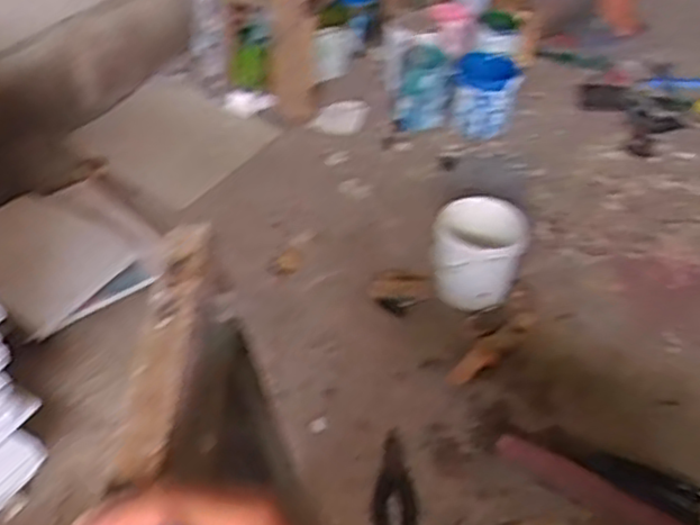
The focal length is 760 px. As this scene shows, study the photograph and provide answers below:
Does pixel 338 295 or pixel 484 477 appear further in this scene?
pixel 338 295

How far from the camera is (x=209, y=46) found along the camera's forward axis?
1359 mm

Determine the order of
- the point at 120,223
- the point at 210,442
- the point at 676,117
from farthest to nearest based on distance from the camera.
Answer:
the point at 676,117 > the point at 120,223 > the point at 210,442

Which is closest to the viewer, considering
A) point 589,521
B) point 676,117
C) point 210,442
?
point 210,442

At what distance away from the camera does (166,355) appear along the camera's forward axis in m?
0.463

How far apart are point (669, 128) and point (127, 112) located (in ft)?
3.210

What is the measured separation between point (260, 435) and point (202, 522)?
25.3 centimetres

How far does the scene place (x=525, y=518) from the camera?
861mm

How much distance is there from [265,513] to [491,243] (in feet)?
2.565

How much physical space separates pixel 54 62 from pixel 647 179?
102.7cm

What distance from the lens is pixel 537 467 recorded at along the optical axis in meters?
0.889

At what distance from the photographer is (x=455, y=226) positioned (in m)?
1.097

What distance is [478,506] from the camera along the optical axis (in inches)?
34.56

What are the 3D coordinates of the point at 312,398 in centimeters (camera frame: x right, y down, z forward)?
(-4.8, 17.6, 99.3)

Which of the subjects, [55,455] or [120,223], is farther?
[120,223]

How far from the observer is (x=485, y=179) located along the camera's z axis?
130.8 centimetres

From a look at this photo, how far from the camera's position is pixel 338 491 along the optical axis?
88.1cm

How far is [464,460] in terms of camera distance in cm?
90.7

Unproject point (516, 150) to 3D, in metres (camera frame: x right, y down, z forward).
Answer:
(0.292, -0.198, 1.343)

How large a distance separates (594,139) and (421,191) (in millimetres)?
355

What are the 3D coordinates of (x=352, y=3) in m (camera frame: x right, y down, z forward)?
(0.004, -0.506, 1.482)

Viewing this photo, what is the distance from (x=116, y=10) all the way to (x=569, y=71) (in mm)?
884

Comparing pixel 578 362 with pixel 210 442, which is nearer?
pixel 210 442
